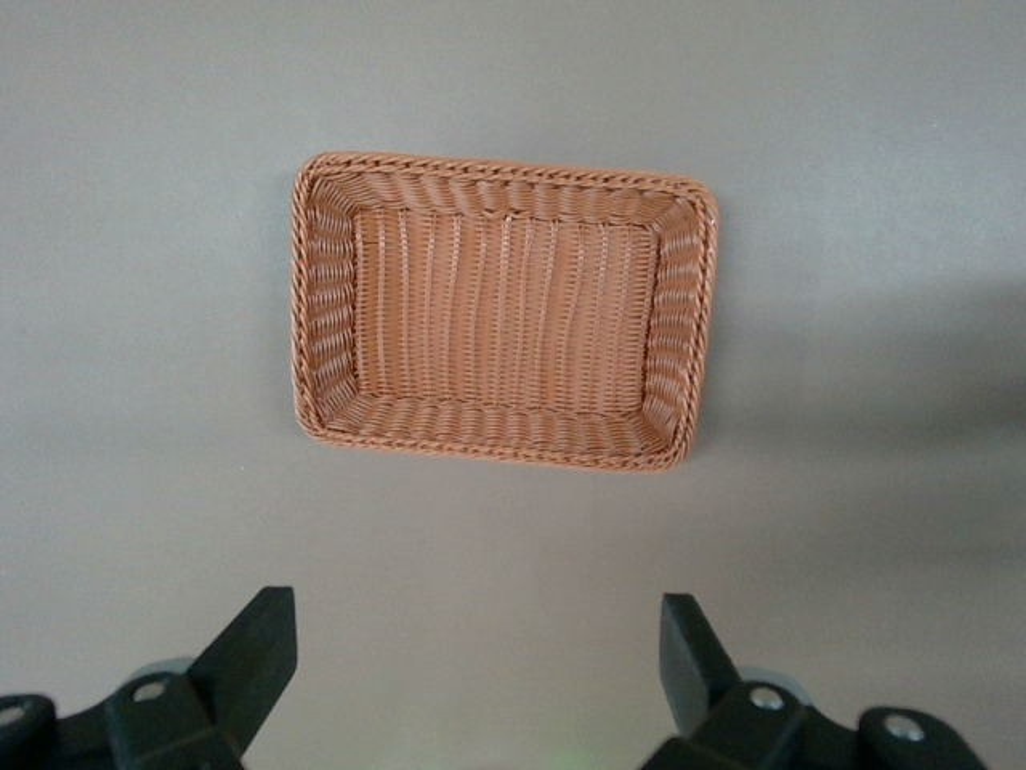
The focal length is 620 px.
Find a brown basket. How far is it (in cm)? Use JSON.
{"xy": [492, 308], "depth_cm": 57.2}
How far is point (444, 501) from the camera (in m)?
0.61
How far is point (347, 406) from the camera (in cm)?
57.5
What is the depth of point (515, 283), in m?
0.57
